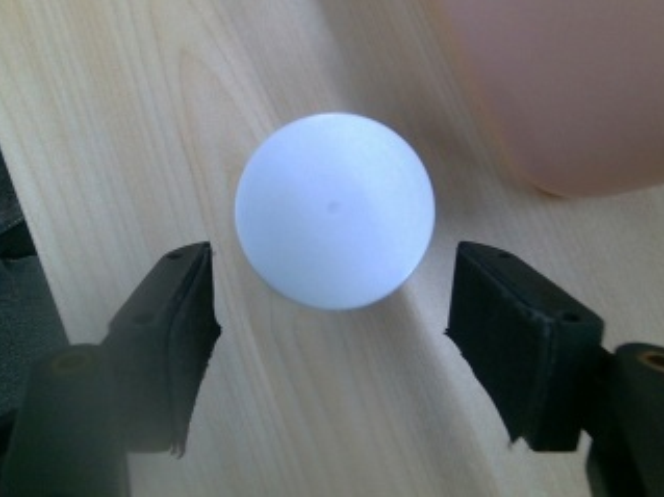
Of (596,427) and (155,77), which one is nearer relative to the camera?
(596,427)

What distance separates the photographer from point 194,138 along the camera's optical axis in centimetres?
14.6

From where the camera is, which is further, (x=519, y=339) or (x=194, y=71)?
(x=194, y=71)

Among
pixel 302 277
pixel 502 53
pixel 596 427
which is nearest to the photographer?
pixel 596 427

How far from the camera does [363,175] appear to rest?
9.1 centimetres

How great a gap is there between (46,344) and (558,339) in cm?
23.1

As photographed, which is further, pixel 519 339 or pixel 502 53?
pixel 502 53

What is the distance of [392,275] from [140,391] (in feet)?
0.16

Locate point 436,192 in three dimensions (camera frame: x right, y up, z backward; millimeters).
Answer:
(33, 18, -147)

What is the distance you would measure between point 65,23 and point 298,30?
0.08m

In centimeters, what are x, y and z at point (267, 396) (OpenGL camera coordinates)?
(-2.1, -4.7, -14.3)

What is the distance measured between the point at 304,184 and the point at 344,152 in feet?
0.03

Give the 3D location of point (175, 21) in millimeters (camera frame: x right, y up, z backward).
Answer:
(-52, 76, -147)

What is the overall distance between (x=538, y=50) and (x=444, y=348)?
87 millimetres

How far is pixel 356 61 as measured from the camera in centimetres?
14.8

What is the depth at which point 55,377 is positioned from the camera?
0.06 m

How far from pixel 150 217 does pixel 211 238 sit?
0.02m

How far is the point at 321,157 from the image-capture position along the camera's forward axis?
9.0 cm

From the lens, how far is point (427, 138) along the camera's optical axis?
14.8cm

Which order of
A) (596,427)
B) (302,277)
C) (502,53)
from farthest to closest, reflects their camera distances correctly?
(502,53) → (302,277) → (596,427)

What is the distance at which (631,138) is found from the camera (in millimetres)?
104

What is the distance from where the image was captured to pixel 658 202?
149 millimetres

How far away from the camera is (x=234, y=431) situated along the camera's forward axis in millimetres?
142
